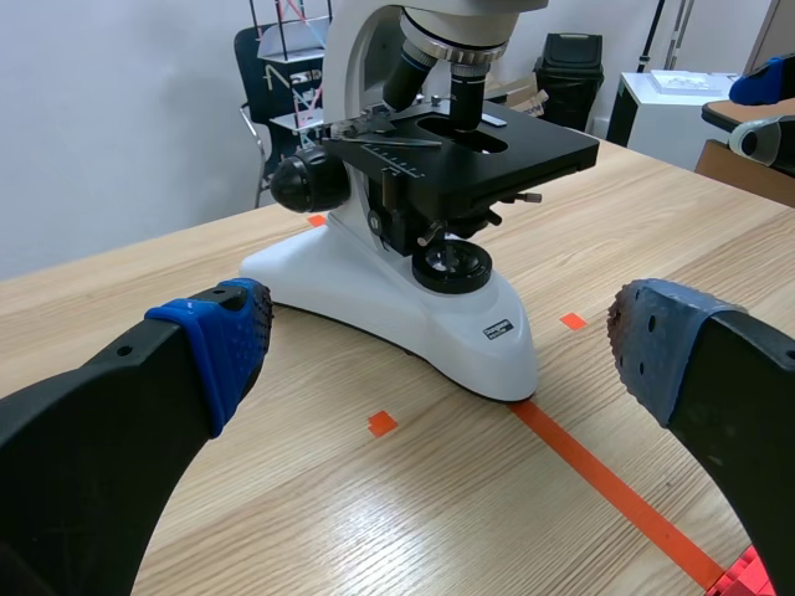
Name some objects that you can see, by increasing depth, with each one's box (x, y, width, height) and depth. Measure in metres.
white microscope: [241, 0, 358, 402], 0.296 m
orange tape: [509, 401, 214, 189], 0.302 m
orange tape: [369, 411, 29, 27], 0.373 m
orange tape: [560, 313, 28, 17], 0.465 m
black chair: [235, 27, 88, 182], 1.333 m
black trash bin: [535, 34, 69, 98], 2.188 m

